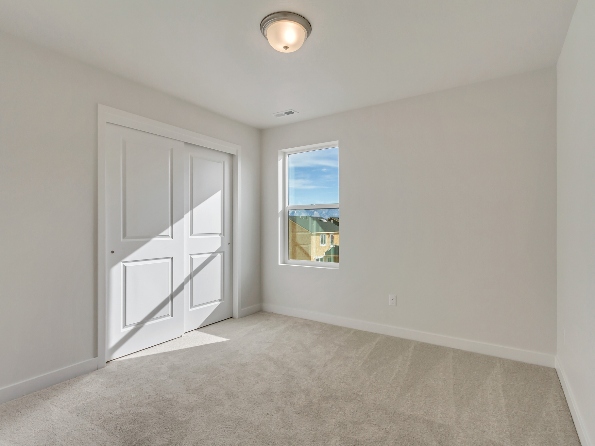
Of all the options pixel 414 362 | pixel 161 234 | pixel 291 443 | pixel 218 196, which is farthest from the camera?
pixel 218 196

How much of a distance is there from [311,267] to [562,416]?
8.94 feet

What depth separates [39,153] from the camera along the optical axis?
2.49 metres

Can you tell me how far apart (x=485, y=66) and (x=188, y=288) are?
372 cm

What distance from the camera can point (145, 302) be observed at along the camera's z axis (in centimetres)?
323

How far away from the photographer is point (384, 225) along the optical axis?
3514mm

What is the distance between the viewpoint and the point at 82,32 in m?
2.34

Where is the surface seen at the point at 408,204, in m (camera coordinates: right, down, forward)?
(1.20, -0.20, 3.35)

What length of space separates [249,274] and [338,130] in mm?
2274

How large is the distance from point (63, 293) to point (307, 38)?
9.01 ft

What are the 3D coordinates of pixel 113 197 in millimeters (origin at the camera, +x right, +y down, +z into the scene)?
(-1677, -231, 2973)

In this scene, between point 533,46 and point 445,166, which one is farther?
point 445,166

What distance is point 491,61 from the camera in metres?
2.57

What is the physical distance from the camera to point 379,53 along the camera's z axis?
8.20 feet

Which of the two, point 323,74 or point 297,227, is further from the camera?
point 297,227

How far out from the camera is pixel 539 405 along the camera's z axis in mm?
2048

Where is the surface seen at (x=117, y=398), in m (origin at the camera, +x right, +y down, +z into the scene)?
(-1.27, 1.25, 2.30)

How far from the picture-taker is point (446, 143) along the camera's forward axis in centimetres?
313

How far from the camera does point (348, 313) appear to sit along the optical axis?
3787 millimetres

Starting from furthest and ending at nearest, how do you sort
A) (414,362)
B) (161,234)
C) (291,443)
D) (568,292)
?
(161,234)
(414,362)
(568,292)
(291,443)

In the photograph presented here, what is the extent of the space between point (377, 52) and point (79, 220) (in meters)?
2.79

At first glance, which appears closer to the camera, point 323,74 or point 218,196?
point 323,74

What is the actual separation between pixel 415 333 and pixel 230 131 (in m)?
3.29
